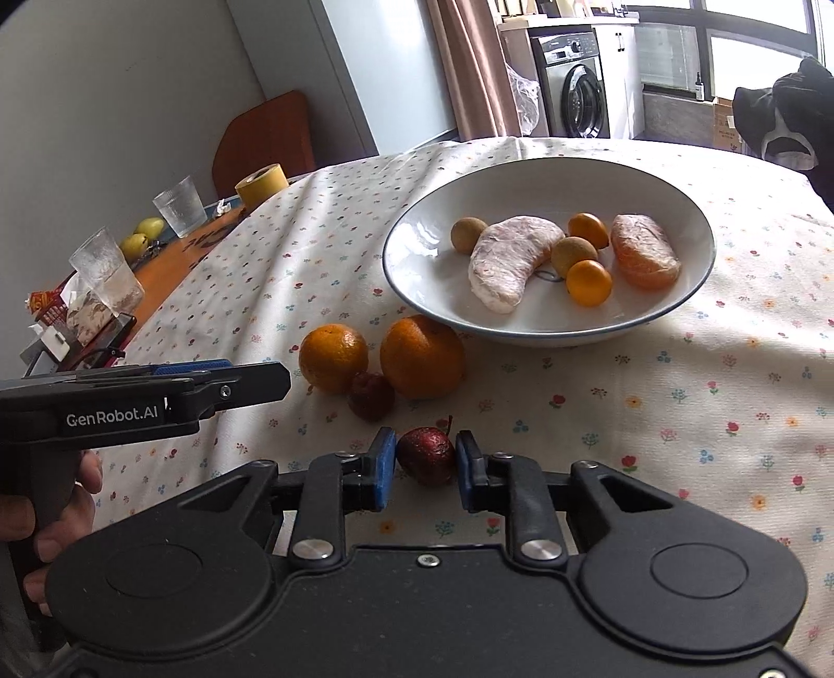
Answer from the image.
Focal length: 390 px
Were the photo reflected across its vertical midline, where would the floral cloth at column 713, row 403 end up, right or left?
left
Would the centre of the photo get closer to the yellow tape roll at column 261, row 184 if the yellow tape roll at column 261, row 184 were nudged slightly leftward?
no
If the image were flipped top to bottom before planning, on which side, right or left, would the yellow tape roll at column 261, row 184 appear?
left
If the photo were rotated 360 degrees, which side would the floral cloth at column 713, row 403 end up on, right or left?
right
